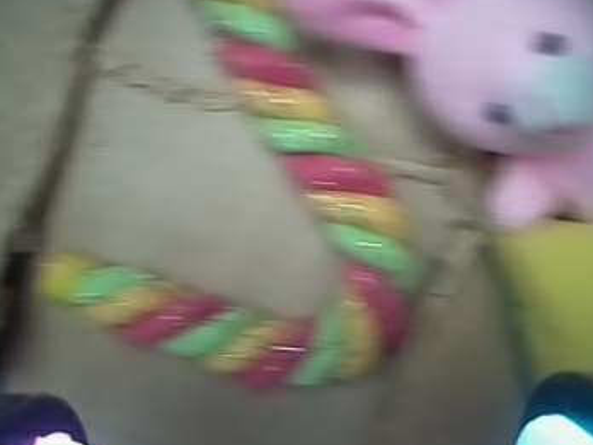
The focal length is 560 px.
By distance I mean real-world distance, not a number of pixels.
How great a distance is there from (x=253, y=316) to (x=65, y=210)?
58 mm

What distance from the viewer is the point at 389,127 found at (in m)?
0.145

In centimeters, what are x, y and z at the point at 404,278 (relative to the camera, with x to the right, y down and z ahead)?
(2.6, 1.3, 13.6)

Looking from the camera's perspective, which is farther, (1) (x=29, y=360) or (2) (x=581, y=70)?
(1) (x=29, y=360)

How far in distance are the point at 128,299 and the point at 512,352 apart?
0.325 ft

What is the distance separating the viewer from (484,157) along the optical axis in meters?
0.144

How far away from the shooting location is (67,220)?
0.492ft

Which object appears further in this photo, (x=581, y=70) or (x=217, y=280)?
(x=217, y=280)

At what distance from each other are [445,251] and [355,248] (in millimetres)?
26

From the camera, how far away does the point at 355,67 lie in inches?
5.70

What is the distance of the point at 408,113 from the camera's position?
0.476ft

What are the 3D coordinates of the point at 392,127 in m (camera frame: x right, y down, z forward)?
(0.025, -0.024, 0.145)

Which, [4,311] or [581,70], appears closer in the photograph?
[581,70]

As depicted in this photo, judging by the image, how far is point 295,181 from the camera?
137 mm

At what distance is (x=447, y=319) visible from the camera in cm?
14.5

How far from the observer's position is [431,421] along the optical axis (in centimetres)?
14.6

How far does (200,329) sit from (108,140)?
0.056m

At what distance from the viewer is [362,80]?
0.145 m

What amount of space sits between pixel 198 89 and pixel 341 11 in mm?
48

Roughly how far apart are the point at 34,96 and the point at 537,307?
0.448 ft

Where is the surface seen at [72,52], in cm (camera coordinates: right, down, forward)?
(-6.0, -4.5, 14.7)
